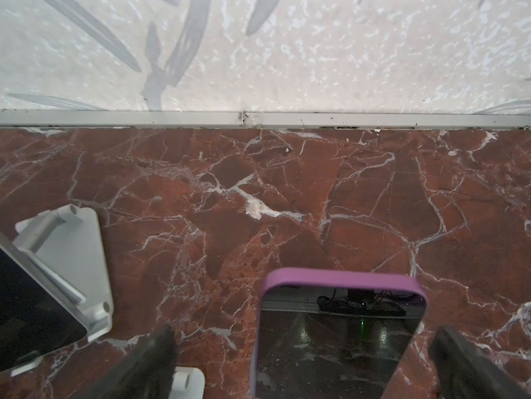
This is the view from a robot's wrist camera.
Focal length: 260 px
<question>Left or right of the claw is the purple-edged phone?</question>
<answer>right</answer>
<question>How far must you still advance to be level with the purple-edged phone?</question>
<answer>1.3 cm</answer>
